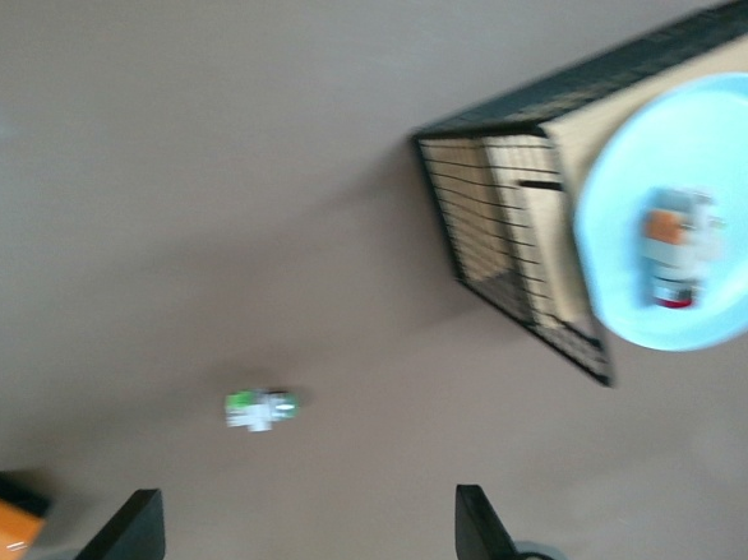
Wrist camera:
Am I to the right of the plate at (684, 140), meaning I should slide left?
1: No
2: Yes
1: No
In the wrist camera's image, what's the vertical gap between the plate and the gripper's pointing direction?
1: up 16.2 centimeters
2: down 16.2 centimeters
1: up 16.2 centimeters
how far do I still have to push forward to be even with the plate
1: 11.3 centimeters
2: 17.9 centimeters
2: 17.9 centimeters
